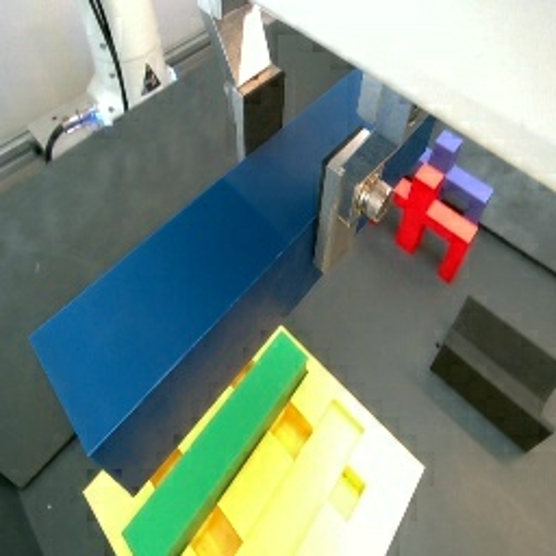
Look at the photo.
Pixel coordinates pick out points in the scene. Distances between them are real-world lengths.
Query: How far is the point at (274, 185) from the point at (51, 116)? Roughly is fine.
Result: 0.76 m
Query: How far from the camera would you say the point at (428, 81) is? Roughly is fine.
Result: 0.06 m
Query: Check: the point at (51, 116) nearer than 0.5 m to camera? Yes or no?
Result: no
Query: the depth at the point at (418, 355)? Roughly is fine.
Result: 0.44 m
Query: The point at (418, 355) to the point at (70, 357), how far? Roughly is fine.
Result: 0.42 m
Query: From this vantage point, how far off is the point at (70, 357)? Roughly is fine.
Result: 0.11 m
